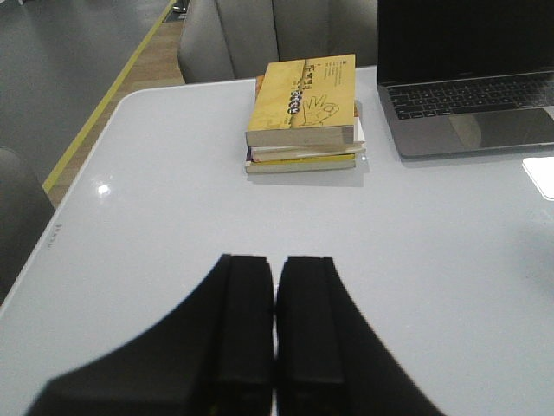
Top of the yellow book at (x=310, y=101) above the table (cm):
7.0
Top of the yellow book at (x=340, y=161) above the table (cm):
1.6
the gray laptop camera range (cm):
72.4
